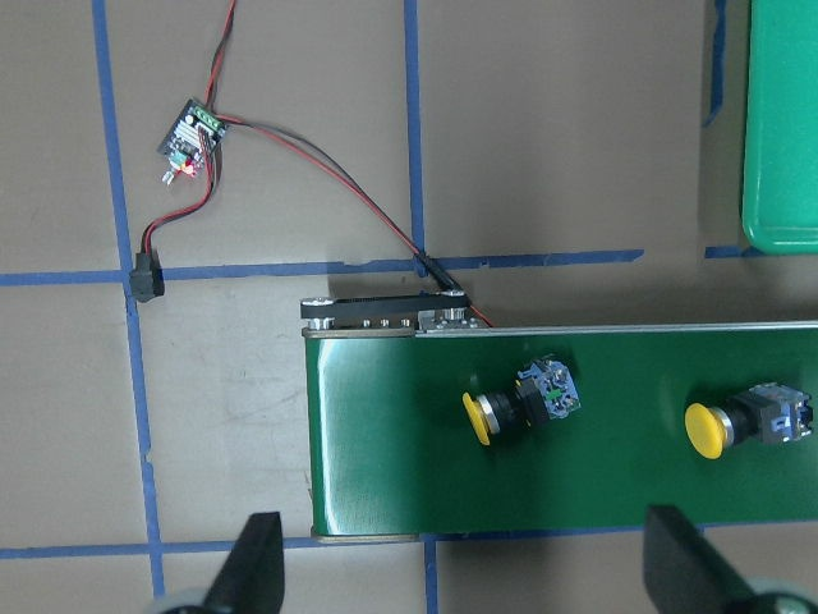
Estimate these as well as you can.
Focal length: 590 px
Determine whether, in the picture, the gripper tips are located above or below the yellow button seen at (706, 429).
Below.
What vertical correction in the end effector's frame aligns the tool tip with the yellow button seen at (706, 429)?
0.057 meters down.
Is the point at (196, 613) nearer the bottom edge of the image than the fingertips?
Yes.
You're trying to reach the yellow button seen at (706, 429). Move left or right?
Right.
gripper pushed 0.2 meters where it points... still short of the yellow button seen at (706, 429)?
Yes.
